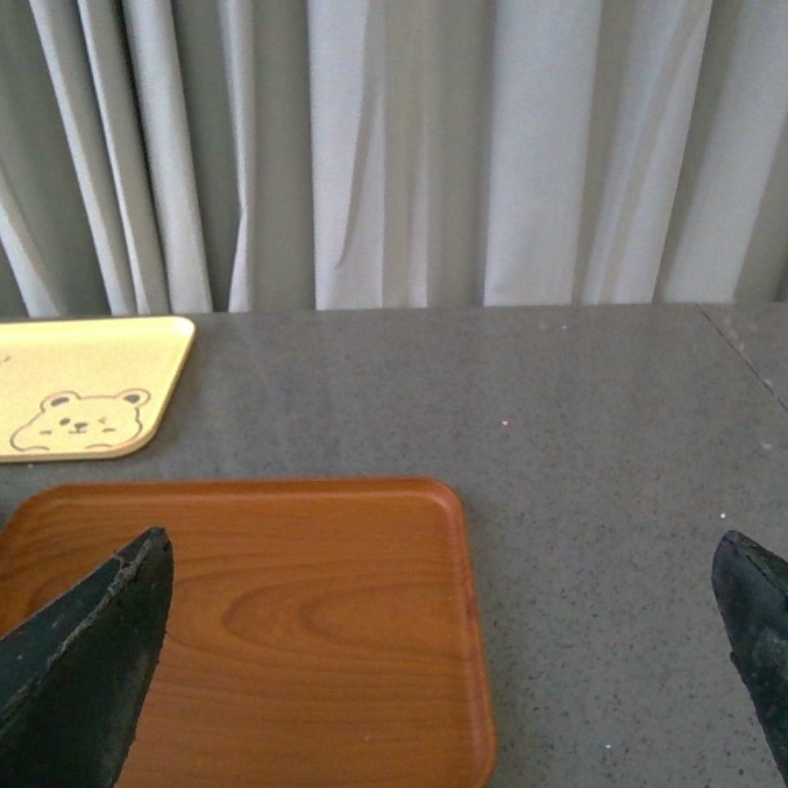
Operator: Is the wooden tray seen at (320, 660) leftward or rightward of the gripper? Reply in plain English.
Robot: For alignment with the wooden tray seen at (320, 660), the direction of travel is left.
Operator: What vertical offset, in the gripper frame, lies between the wooden tray seen at (320, 660) and the gripper's approach axis? Reply in plain English.
Robot: To line the gripper up with the wooden tray seen at (320, 660) in its own frame, it must move 9.0 inches down.
Operator: How much reach is still needed along the approach axis to get level with the wooden tray seen at (320, 660)? Reply in plain English.
Robot: Along the gripper's pointing direction, the wooden tray seen at (320, 660) lies ahead of the fingertips by 6.3 inches.
